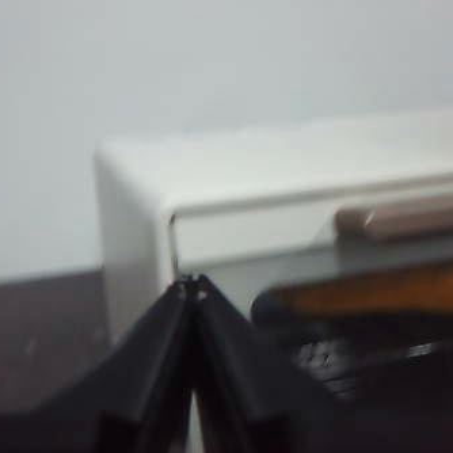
The brown handle at [403, 219] on the left side of the tool?
=> no
Give the depth of the brown handle at [403, 219] relative to the camera.
=> 10.9 inches
